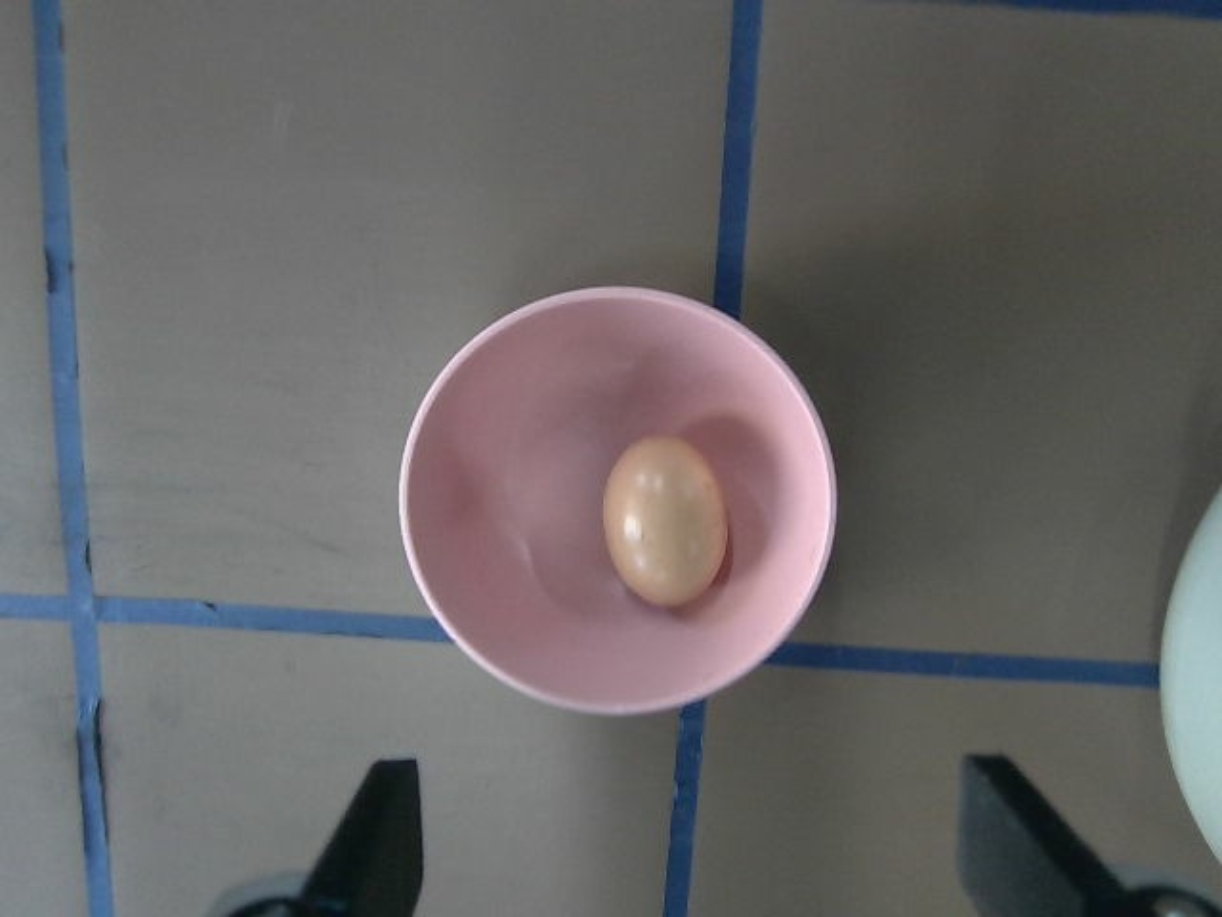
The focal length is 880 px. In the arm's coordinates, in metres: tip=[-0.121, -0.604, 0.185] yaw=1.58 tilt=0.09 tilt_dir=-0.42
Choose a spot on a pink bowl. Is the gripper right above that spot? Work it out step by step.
Pink bowl: pixel (524, 425)
Where the gripper would land: (667, 561)
Offset right in the image ≈ -0.050 m
Offset up in the image ≈ 0.042 m
Image right, in the arm's axes = (cos(yaw), sin(yaw)) = (cos(1.58), sin(1.58)) = (-0.009, 1.000)
Image up, in the arm's axes = (-sin(yaw), cos(yaw)) = (-1.000, -0.009)
Move = offset right × image right + offset up × image up = -0.050 × (-0.009, 1.000) + 0.042 × (-1.000, -0.009) = (-0.042, -0.050) m
Target = tip + move = (-0.121, -0.604) + (-0.042, -0.050) = (-0.163, -0.654) m
Length of the move = √((-0.042)² + (-0.050)²) = 0.065 m
Lined up (within 0.02 m)? 0.065 ≥ 0.02, so no
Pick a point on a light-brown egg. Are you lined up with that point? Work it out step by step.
Light-brown egg: pixel (663, 507)
Where the gripper would land: (667, 561)
Offset right in the image ≈ -0.002 m
Offset up in the image ≈ 0.017 m
Image right, in the arm's axes = (cos(yaw), sin(yaw)) = (cos(1.58), sin(1.58)) = (-0.009, 1.000)
Image up, in the arm's axes = (-sin(yaw), cos(yaw)) = (-1.000, -0.009)
Move = offset right × image right + offset up × image up = -0.002 × (-0.009, 1.000) + 0.017 × (-1.000, -0.009) = (-0.017, -0.002) m
Target = tip + move = (-0.121, -0.604) + (-0.017, -0.002) = (-0.138, -0.606) m
Length of the move = √((-0.017)² + (-0.002)²) = 0.017 m
Lined up (within 0.02 m)? 0.017 < 0.02, so yes
